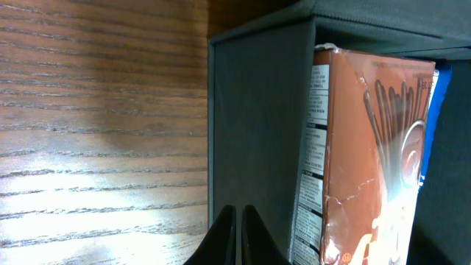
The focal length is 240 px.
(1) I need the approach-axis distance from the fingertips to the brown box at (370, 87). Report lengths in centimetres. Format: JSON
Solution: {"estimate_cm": 0.8}
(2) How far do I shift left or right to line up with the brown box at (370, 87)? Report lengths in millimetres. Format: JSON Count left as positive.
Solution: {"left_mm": -46}
